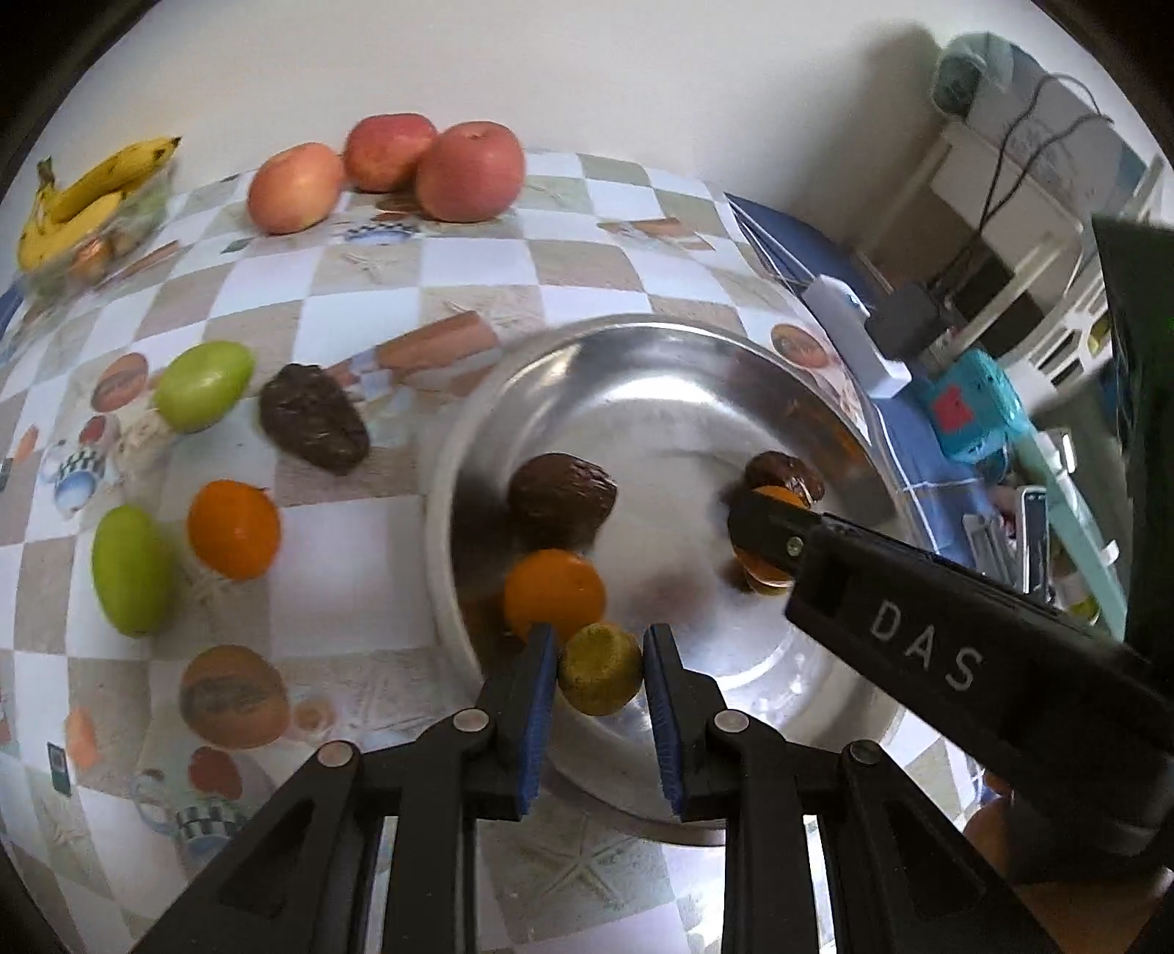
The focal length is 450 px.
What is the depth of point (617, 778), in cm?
13.3
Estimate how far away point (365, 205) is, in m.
0.246
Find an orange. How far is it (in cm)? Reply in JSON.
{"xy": [556, 588], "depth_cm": 14.3}
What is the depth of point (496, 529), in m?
0.165
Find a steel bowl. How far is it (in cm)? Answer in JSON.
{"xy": [670, 405], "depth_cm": 22.3}
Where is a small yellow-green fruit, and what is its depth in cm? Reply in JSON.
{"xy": [601, 664], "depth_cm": 11.4}
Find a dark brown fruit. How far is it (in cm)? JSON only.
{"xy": [307, 415], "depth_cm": 14.4}
